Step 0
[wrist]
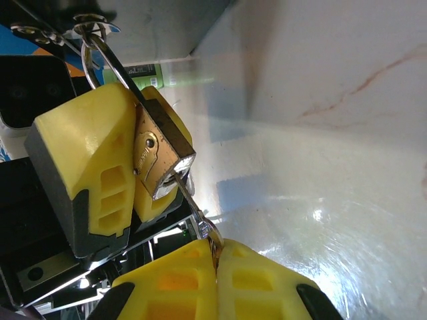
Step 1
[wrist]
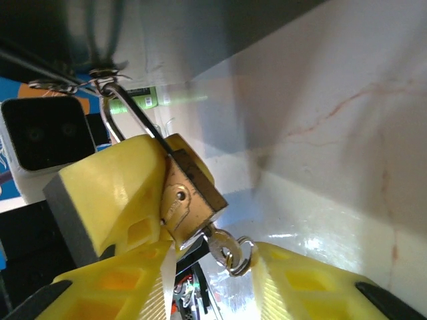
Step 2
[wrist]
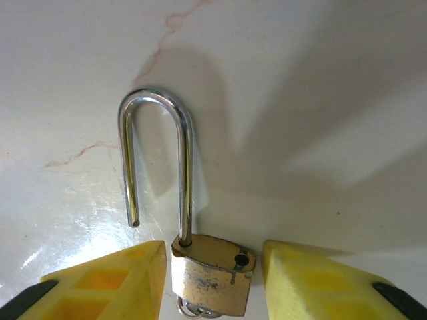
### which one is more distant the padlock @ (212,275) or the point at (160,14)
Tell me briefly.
The padlock @ (212,275), I'd say.

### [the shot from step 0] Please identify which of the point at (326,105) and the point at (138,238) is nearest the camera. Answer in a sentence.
The nearer one is the point at (326,105).

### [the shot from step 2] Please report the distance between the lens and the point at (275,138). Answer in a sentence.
It's about 7.1 centimetres away.

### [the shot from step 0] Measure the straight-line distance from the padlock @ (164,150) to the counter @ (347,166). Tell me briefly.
Roughly 5.6 centimetres in a straight line.

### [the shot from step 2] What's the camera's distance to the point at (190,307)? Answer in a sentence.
It's about 10.3 centimetres away.

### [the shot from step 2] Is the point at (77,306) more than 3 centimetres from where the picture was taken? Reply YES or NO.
YES

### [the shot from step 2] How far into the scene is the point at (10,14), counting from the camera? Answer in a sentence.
The depth is 7.7 centimetres.

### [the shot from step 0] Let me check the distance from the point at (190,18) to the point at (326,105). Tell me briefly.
Just about 8.5 centimetres.

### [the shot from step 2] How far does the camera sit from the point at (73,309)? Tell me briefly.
About 6.1 centimetres from the camera.

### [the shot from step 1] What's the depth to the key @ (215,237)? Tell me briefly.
10.0 centimetres or so.

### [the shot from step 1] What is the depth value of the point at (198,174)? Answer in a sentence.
It's roughly 9.4 centimetres from the lens.

